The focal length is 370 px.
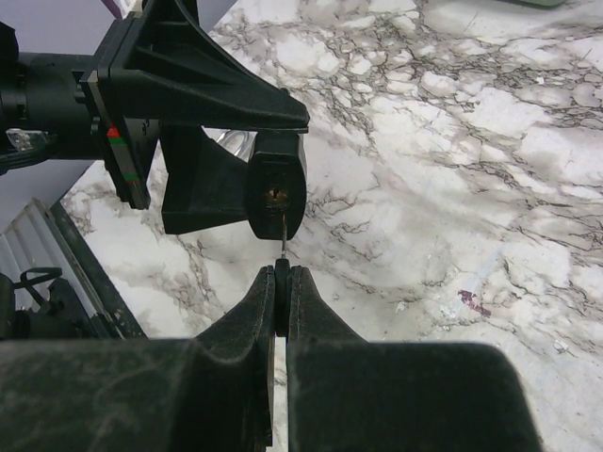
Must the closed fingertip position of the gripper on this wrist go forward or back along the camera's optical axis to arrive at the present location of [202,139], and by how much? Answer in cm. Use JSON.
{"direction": "forward", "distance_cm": 9.1}

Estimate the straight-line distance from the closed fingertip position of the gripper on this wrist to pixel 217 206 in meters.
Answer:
0.079

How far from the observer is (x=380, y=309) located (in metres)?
0.283

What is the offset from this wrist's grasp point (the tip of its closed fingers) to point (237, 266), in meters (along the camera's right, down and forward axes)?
(-0.058, 0.017, 0.205)

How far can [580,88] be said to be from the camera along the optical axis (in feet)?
0.951

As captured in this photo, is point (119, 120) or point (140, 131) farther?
point (140, 131)

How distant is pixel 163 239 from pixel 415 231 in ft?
0.898

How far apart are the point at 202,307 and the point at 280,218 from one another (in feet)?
0.671

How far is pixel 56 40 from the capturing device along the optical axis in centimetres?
48.6

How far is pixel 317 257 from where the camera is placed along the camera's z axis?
32.3 cm

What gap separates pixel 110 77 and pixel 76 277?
0.383 m

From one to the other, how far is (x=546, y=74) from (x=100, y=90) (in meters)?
0.335

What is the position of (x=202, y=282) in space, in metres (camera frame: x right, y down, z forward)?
(-0.101, 0.054, 0.364)

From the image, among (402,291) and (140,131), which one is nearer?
(140,131)

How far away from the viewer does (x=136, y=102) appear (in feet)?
0.505

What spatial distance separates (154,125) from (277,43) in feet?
1.100

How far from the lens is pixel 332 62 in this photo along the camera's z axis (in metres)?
0.420

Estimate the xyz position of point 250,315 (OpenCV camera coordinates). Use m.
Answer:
(-0.014, 0.022, 0.094)

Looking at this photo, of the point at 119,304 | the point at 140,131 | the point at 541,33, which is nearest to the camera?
the point at 140,131

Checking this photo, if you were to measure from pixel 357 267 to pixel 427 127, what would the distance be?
144mm

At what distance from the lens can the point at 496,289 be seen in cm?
25.5

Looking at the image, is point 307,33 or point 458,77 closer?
point 458,77

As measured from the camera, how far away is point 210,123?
0.538 ft

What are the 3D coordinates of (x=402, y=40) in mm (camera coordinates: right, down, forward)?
(104, -201, 389)

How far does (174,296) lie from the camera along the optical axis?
14.64 inches

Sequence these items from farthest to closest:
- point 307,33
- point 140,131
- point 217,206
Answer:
point 307,33 > point 217,206 > point 140,131

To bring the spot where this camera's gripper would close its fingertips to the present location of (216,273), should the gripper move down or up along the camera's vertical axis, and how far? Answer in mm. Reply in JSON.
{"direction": "down", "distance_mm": 24}
